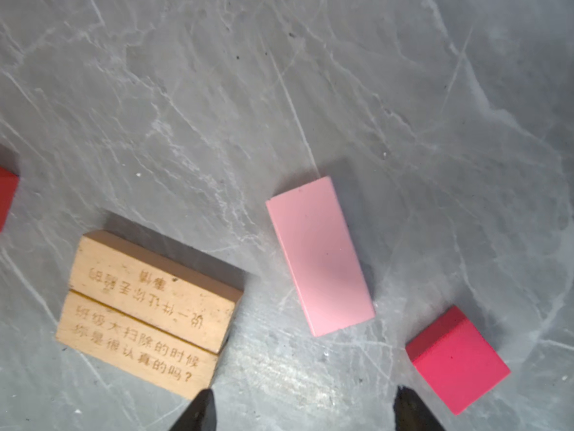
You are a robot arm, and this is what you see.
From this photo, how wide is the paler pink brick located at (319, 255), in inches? about 1.1in
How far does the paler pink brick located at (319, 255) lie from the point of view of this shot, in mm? about 139mm
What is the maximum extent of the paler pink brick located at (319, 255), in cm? about 6.0cm
